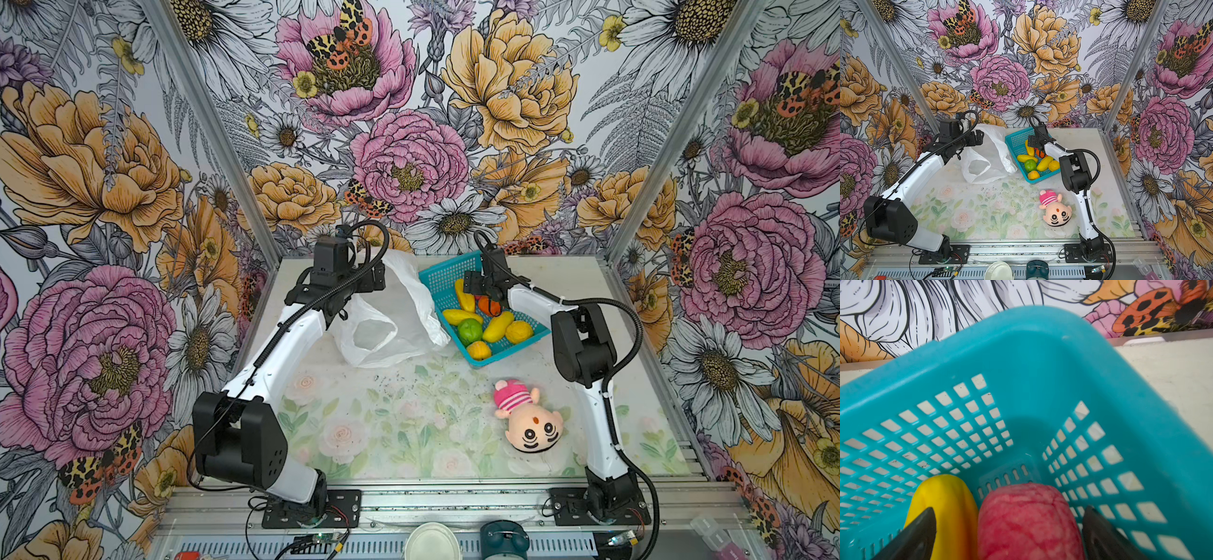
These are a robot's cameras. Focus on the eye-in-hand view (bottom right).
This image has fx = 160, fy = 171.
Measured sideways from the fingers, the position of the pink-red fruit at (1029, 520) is 0.01 m right.
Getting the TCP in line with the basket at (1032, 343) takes 0.01 m right and 0.08 m up.
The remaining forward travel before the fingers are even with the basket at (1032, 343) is 0.02 m.
